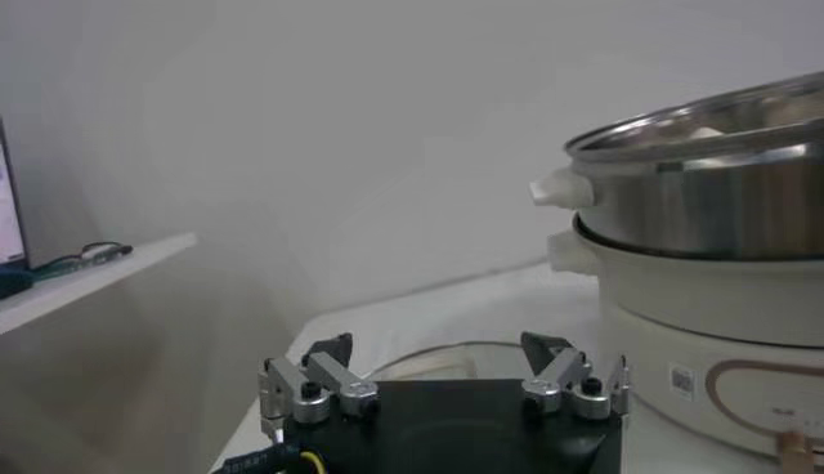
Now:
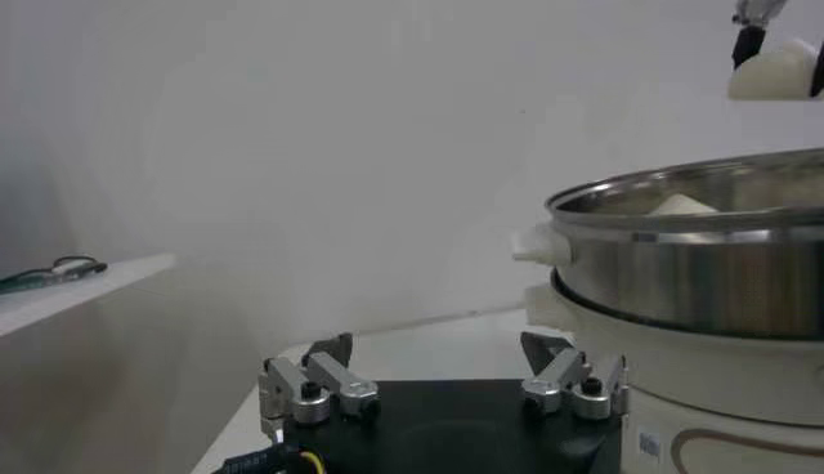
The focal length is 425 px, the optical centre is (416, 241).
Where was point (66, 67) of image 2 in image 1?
[70, 54]
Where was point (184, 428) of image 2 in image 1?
[222, 400]
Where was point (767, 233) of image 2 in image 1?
[805, 148]
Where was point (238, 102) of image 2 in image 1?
[243, 75]
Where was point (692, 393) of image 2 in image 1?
[725, 324]
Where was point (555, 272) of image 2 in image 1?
[577, 217]
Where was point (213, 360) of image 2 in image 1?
[243, 333]
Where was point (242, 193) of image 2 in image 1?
[255, 168]
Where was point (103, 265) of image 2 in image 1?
[129, 248]
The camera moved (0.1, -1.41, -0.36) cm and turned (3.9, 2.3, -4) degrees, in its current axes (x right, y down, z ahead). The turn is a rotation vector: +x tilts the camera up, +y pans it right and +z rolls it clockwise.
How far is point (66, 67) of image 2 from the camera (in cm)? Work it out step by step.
In image 1: (70, 54)
Lens distortion: small
With the camera's turn undone = (70, 54) rotated by (-3.9, -2.3, 4) degrees = (65, 58)
Disparity in y = 58 - 67 = -9 px, too small to triangulate
Depth ~ 67.8 cm
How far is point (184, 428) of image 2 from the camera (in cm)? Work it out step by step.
In image 1: (222, 400)
Lens distortion: small
With the camera's turn undone = (222, 400) rotated by (-3.9, -2.3, 4) degrees = (183, 422)
Disparity in y = 422 - 428 = -6 px, too small to triangulate
Depth ~ 79.1 cm
